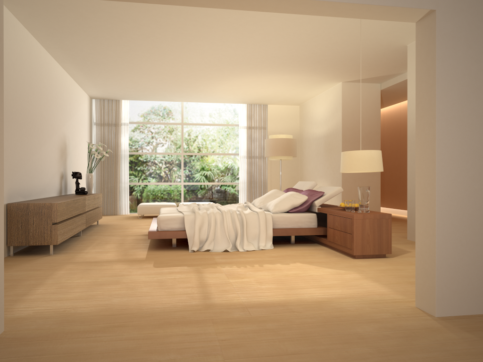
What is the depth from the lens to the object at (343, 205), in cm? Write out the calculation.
Edge pixels: (339, 204), (358, 205)
Physical size across the line of sight ≈ 25.9 cm
Size in pixels = √((358 − 339)² + (205 − 204)²) = 19 px
Focal length ≈ 420 px
Distance = focal length × physical size / size in pixels = 420 × 25.9 / 19 = 572.5 cm
